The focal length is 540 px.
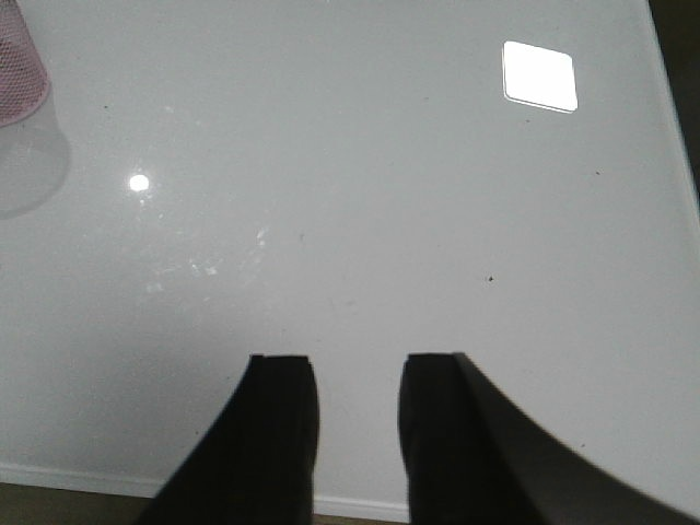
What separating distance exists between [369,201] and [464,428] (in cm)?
34.6

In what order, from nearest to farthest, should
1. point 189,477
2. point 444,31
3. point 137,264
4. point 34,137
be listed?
point 189,477
point 137,264
point 34,137
point 444,31

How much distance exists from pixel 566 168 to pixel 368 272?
0.216 meters

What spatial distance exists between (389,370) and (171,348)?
0.146m

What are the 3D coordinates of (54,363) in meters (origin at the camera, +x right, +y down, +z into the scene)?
(-0.179, 0.070, 0.333)

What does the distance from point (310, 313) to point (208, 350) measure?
0.238 feet

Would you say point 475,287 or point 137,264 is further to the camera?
point 475,287

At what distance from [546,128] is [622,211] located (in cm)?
10.0

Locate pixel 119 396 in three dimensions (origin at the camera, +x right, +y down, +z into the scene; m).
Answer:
(-0.139, 0.090, 0.332)

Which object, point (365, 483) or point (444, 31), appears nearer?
point (365, 483)

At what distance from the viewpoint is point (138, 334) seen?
0.350 metres

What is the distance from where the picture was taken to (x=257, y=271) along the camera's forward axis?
384 millimetres

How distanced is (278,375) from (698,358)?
0.434 meters

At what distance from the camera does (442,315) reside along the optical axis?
0.397 metres

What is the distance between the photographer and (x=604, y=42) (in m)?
0.570

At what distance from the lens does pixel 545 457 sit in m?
0.076

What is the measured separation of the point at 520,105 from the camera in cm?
50.6

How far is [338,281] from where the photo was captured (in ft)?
1.288

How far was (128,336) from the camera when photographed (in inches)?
13.73

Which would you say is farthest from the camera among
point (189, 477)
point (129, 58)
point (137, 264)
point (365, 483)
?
point (129, 58)

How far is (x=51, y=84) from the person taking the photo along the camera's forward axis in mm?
419

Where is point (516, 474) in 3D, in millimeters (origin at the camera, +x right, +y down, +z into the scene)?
(23, 30, 72)

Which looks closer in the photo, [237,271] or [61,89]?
[237,271]
